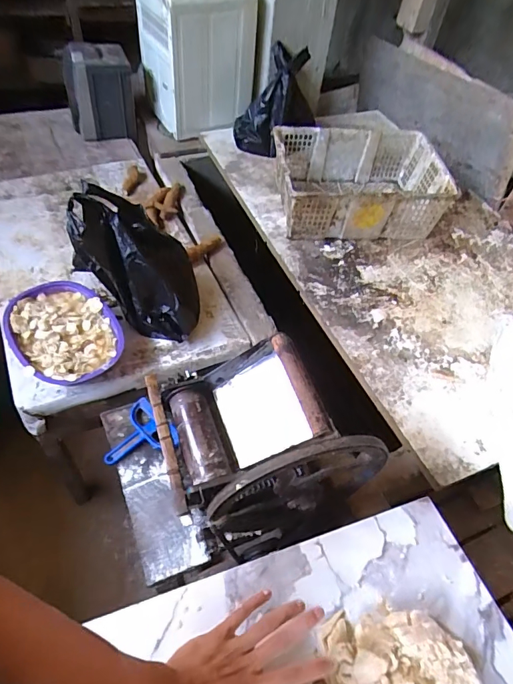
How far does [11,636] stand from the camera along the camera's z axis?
30.1cm

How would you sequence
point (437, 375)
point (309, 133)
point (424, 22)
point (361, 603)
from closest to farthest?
point (361, 603) → point (437, 375) → point (309, 133) → point (424, 22)

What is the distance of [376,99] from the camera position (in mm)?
2018

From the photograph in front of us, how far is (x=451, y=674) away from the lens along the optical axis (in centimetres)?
45.5

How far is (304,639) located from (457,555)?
10.08 inches

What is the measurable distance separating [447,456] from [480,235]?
0.833 metres

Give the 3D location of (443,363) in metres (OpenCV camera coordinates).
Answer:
(0.445, 0.052, 1.059)

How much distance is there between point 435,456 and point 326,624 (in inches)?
19.56

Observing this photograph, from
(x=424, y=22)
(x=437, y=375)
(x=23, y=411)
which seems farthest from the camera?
(x=424, y=22)

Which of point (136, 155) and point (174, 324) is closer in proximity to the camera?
point (174, 324)

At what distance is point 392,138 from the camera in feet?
4.874

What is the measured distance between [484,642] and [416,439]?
44.2 centimetres

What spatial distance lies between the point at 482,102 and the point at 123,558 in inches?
69.82

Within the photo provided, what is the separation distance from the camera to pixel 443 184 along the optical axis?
52.16 inches

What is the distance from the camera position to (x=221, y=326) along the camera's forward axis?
3.622 feet

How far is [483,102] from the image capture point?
141.9 cm

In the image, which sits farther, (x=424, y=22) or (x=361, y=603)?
(x=424, y=22)

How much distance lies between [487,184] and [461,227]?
296mm

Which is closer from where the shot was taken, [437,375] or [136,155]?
[437,375]

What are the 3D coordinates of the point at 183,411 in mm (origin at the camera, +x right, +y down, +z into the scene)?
(-111, 105, 653)

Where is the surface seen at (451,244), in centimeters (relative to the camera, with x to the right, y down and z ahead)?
(58.9, -29.1, 136.8)

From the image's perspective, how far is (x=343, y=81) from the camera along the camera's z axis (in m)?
2.302

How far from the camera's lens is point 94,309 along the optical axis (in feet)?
3.309
